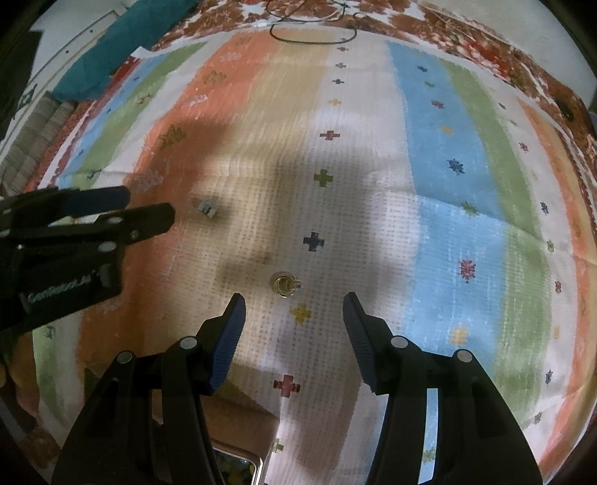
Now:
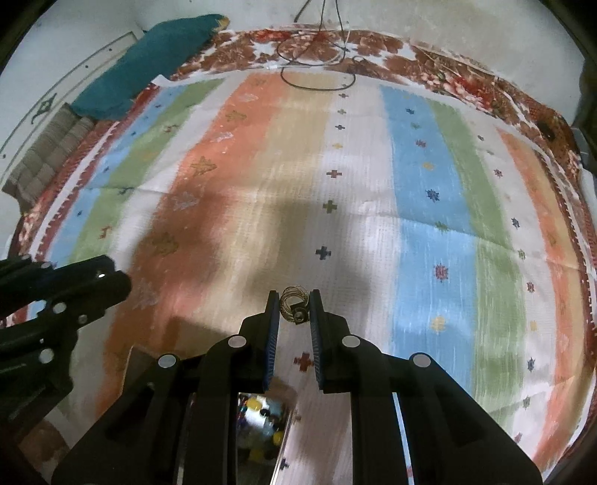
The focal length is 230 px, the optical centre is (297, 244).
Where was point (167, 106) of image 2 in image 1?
[145, 77]
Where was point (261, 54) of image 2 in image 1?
[250, 14]
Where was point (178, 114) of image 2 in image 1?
[152, 83]
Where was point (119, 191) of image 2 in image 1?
[87, 175]
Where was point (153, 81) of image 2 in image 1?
[133, 54]
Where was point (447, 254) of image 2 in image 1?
[475, 245]
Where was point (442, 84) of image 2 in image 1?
[456, 46]
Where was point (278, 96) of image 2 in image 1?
[266, 52]
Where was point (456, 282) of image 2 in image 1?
[483, 282]
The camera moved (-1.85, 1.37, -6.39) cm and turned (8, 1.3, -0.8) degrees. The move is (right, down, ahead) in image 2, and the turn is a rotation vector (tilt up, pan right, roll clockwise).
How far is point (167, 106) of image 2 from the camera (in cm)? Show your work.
Same point in image 1: (145, 77)
Lens distortion: too large to triangulate
Depth by eye ≈ 42.0 cm
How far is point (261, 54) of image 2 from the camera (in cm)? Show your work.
Same point in image 1: (250, 14)
Lens distortion: too large to triangulate
Depth by eye ≈ 50.5 cm
